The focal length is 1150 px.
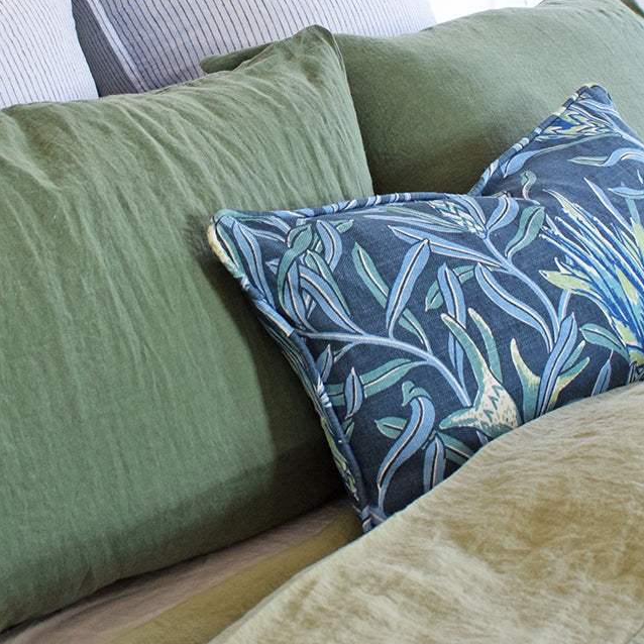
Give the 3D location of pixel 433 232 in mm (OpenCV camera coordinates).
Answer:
(91, -73, 938)

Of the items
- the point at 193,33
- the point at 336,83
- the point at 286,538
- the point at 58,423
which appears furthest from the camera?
the point at 193,33

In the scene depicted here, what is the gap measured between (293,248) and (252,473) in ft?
0.59

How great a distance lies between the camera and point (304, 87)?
42.3 inches

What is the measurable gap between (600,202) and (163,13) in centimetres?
60

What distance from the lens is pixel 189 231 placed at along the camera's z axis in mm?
903

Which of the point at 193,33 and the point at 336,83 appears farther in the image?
the point at 193,33

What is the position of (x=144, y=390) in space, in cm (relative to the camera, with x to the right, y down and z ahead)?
(-13, 5, 83)

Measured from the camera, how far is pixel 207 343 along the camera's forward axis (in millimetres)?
873

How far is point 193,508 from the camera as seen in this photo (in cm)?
85

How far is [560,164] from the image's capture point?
3.50 ft

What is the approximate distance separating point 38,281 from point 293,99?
343 mm

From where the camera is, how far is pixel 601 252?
3.23 feet

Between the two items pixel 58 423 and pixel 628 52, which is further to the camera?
pixel 628 52

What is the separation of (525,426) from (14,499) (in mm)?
369

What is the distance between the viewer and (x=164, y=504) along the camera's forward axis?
83 centimetres

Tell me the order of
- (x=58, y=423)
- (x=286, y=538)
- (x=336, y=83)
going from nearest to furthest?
(x=58, y=423)
(x=286, y=538)
(x=336, y=83)

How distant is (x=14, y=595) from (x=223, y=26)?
31.4 inches

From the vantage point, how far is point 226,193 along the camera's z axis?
0.94m

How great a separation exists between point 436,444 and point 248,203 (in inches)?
10.1

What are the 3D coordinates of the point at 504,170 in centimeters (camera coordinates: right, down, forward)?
(17, -14, 108)

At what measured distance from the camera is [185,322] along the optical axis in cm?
87

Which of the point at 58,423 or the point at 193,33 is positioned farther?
the point at 193,33
